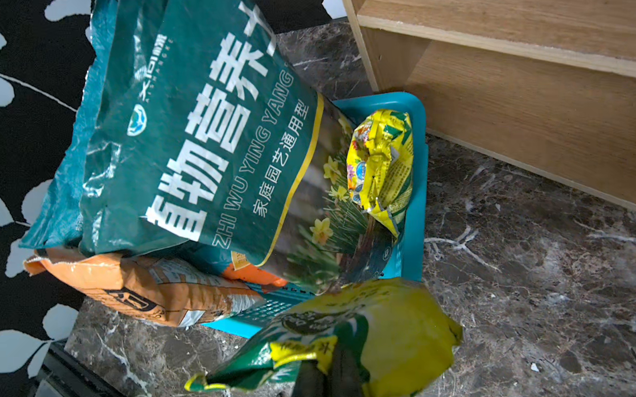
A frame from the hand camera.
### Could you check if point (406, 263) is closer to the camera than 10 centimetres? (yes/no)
No

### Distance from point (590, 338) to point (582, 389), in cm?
Approx. 4.4 centimetres

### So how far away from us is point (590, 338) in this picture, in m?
Approx. 0.243 metres

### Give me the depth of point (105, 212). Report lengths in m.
Approx. 0.170 metres

